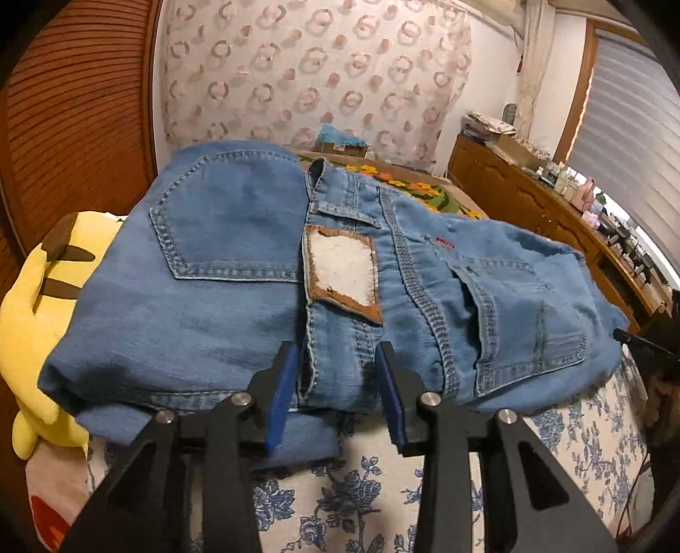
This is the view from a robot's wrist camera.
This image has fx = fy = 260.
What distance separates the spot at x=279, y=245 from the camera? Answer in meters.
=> 0.166 m
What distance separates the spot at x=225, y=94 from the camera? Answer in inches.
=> 52.6 in
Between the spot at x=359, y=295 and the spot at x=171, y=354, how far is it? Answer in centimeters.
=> 10.0 cm
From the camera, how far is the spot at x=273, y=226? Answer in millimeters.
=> 174 mm
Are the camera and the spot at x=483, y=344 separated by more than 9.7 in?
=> nope
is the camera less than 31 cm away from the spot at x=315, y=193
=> yep
